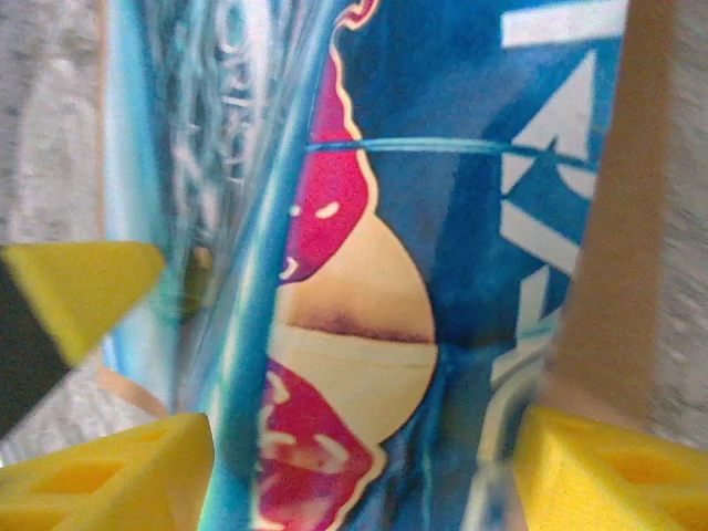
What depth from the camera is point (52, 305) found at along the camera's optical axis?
0.358 feet

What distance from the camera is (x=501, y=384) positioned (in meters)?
0.112

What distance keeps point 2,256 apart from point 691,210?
16.0 centimetres

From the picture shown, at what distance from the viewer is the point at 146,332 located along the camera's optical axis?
0.245m

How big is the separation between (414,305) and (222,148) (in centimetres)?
13.0

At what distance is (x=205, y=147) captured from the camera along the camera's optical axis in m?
0.205

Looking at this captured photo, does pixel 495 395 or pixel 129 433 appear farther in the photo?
pixel 495 395

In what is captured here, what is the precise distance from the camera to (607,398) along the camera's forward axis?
0.343 ft

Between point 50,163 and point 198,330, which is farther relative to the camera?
point 50,163

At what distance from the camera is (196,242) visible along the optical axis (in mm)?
213

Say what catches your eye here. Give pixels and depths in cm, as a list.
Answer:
- brown board (614, 221): 10.3 cm

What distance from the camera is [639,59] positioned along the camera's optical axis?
9.9 cm

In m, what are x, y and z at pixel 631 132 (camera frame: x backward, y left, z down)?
(-0.101, -0.065, -0.032)

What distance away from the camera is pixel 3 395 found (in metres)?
0.104

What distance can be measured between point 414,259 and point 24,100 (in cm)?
42.9

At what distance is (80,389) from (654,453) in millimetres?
351

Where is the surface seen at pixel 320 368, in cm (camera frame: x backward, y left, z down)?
(-11.9, 1.0, 2.8)

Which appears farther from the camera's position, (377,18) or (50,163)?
(50,163)
